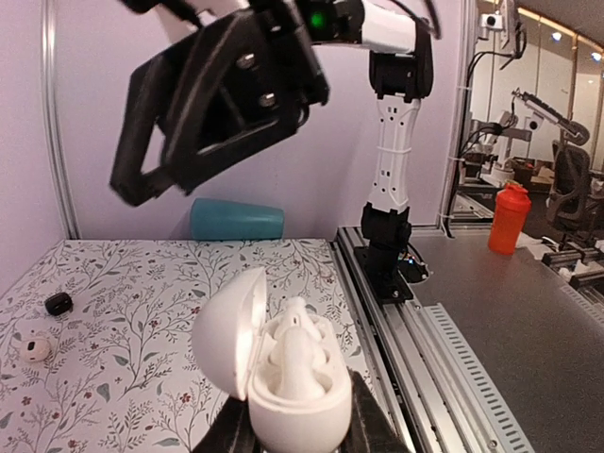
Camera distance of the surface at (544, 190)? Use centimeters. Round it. 364 cm
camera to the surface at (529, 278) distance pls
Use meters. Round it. 0.59 m
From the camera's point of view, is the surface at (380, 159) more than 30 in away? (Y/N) N
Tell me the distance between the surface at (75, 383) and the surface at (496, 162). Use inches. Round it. 61 in
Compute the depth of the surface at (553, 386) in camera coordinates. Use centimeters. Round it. 32 cm
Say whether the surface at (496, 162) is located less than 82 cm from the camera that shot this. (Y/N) N
